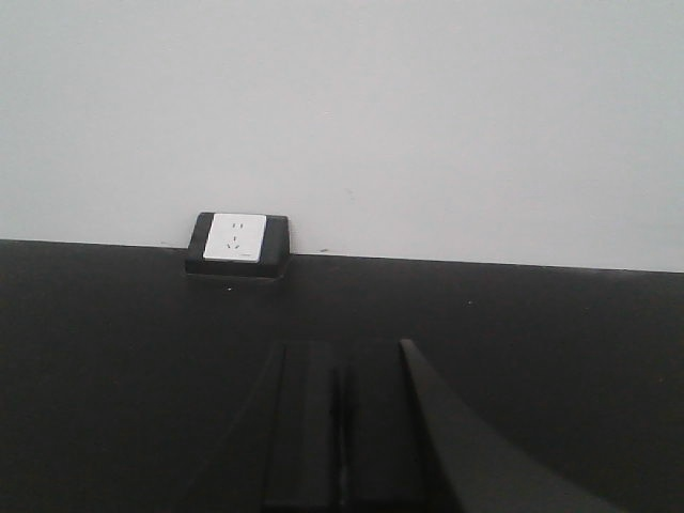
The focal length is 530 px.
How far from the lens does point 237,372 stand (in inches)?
23.77

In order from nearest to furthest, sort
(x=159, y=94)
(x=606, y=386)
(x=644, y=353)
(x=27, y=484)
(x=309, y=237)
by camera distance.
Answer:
(x=27, y=484) → (x=606, y=386) → (x=644, y=353) → (x=159, y=94) → (x=309, y=237)

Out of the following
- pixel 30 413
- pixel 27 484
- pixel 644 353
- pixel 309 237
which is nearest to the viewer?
pixel 27 484

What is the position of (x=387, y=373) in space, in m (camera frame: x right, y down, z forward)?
(0.009, 0.027, 0.106)

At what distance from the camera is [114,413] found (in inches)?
21.41

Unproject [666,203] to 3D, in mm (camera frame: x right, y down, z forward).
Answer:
(484, -53, 794)

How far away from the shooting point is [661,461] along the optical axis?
491mm

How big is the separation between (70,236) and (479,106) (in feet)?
2.342

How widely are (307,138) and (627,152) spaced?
0.469 meters

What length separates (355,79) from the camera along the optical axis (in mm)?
769

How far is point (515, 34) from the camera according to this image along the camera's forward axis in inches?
28.50

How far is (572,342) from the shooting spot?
0.661 metres

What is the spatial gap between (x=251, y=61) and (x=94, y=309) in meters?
0.414

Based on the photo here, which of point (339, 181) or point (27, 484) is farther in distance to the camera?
point (339, 181)

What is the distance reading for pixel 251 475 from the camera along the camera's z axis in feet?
0.251

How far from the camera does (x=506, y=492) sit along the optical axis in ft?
0.220

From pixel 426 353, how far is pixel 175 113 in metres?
0.519

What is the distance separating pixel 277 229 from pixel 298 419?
765mm

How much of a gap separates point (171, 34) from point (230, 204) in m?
0.267

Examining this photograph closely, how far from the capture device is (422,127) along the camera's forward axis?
0.786 m

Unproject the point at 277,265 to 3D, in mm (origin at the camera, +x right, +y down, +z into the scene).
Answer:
(-98, 41, 811)

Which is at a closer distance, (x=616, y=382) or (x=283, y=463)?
(x=283, y=463)
